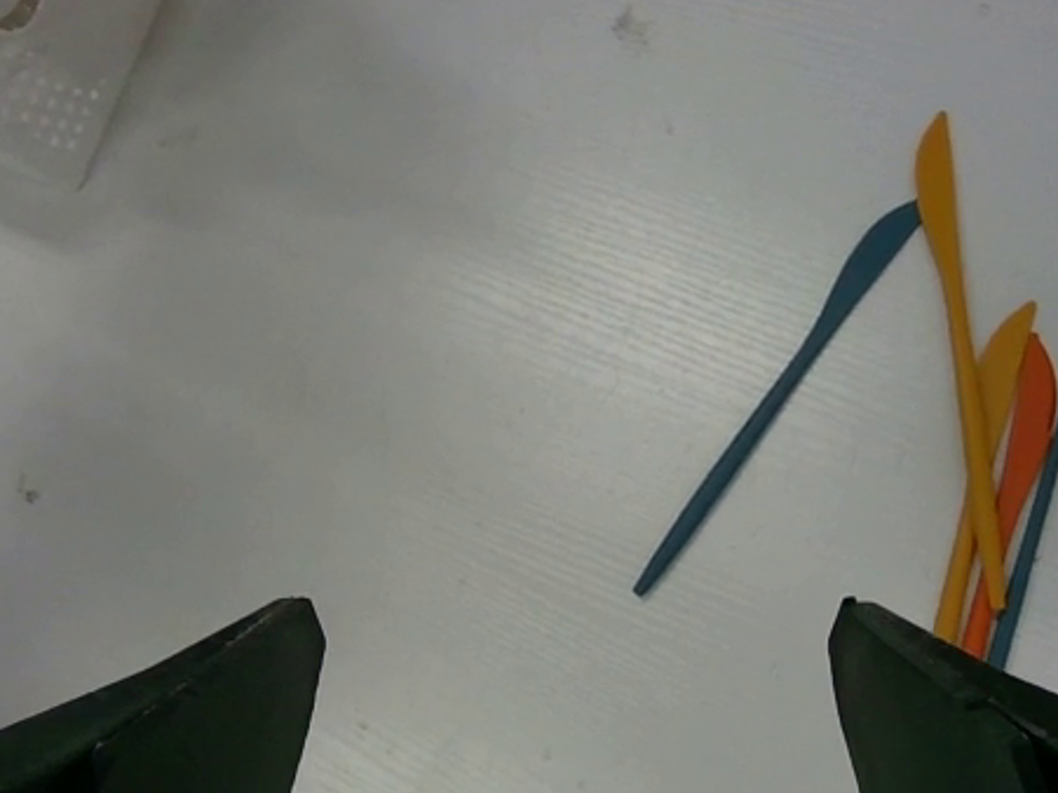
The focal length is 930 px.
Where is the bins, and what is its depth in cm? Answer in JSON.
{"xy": [26, 38], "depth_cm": 37.9}
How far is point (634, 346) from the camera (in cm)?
37.1
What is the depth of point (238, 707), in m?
0.115
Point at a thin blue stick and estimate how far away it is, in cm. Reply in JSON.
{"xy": [1042, 496], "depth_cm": 31.8}
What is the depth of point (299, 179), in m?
0.429
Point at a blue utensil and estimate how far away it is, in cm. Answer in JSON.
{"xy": [777, 402], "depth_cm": 34.9}
